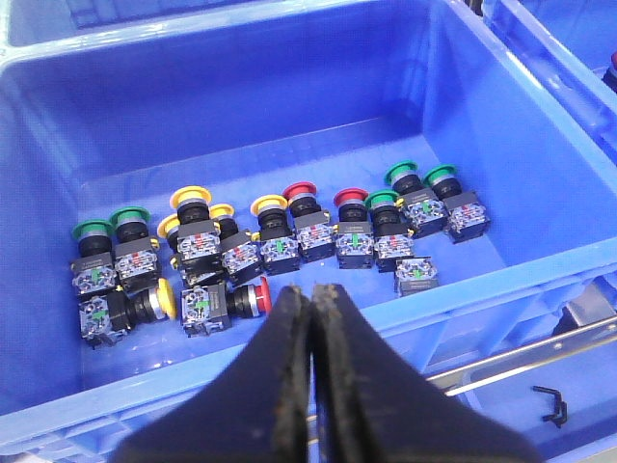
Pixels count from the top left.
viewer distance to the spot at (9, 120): 38.9 cm
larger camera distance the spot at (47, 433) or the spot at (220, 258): the spot at (220, 258)
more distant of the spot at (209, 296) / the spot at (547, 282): the spot at (209, 296)
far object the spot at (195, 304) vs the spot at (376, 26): the spot at (376, 26)
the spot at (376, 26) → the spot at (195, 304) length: 32.1 cm
